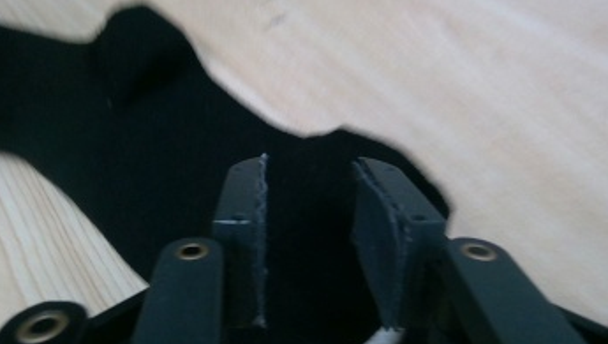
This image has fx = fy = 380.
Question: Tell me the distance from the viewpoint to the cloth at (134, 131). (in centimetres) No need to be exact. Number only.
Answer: 17

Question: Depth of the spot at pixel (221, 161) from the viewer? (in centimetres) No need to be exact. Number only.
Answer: 16

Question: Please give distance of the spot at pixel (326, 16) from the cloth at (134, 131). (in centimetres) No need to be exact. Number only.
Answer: 12

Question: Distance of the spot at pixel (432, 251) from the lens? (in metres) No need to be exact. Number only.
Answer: 0.08

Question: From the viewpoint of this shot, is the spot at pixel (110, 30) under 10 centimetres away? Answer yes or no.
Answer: No.

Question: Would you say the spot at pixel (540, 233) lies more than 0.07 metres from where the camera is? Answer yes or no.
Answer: Yes.

